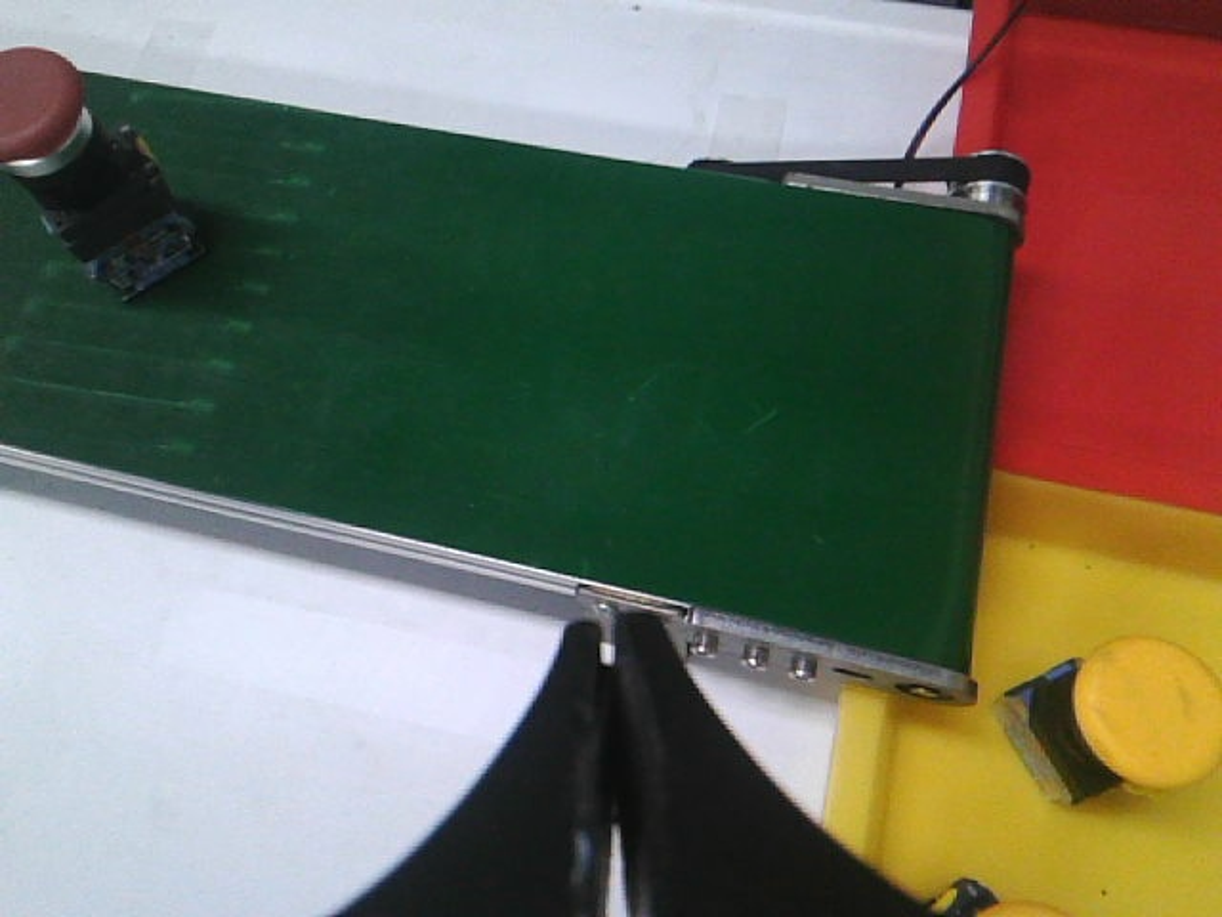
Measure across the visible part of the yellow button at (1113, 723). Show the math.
True size ≈ 3.5 cm
Edge pixels: (1102, 649), (1123, 787)
Apparent size = √((1123 - 1102)² + (787 - 649)²) = 140 px
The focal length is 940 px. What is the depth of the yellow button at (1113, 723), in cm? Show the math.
Distance from the camera = focal length · true size / apparent size = 940 · 3.5 / 140 = 23.5 cm
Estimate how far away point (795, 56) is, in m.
0.429
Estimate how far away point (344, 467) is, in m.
0.291
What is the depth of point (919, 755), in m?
0.312
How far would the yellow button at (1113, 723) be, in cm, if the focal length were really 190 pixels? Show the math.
Distance from the camera = focal length · true size / apparent size = 190 · 3.5 / 140 = 4.8 cm
